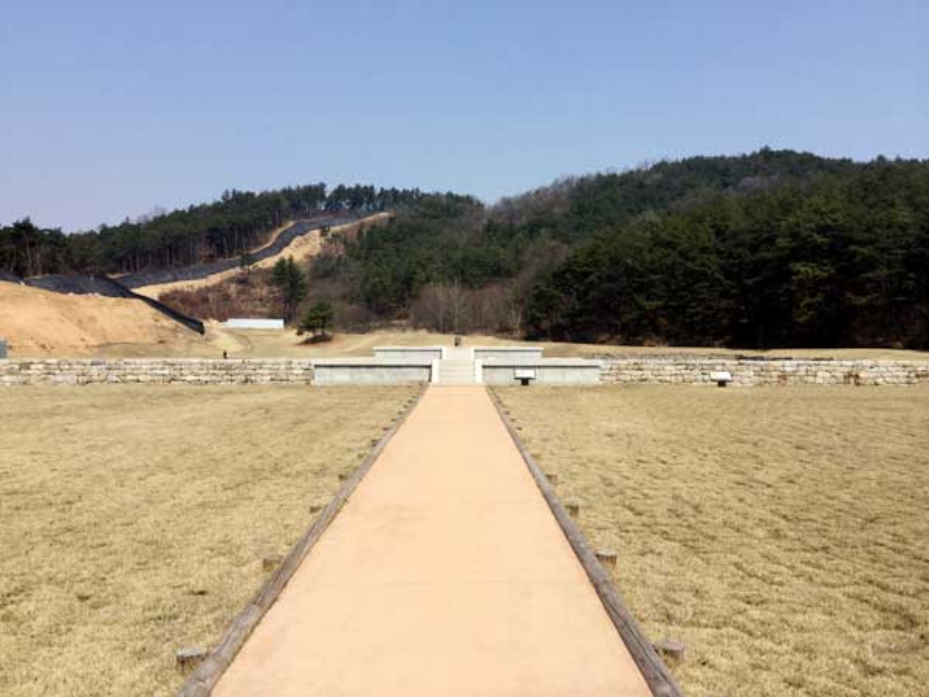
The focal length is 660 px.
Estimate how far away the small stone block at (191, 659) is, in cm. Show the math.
Endpoints: (175, 654), (208, 654)
True size ~ 18.0 cm
Apparent size = 208 - 175 = 33 px
Depth = focal length * true size / apparent size = 660 * 18.0 / 33 = 360.0 cm
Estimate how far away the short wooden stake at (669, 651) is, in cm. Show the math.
Endpoints: (654, 644), (684, 656)
True size ~ 18.4 cm
Apparent size = sqrt((684 - 654)**2 + (656 - 644)**2) = 32 px
Depth = focal length * true size / apparent size = 660 * 18.4 / 32 = 379.5 cm
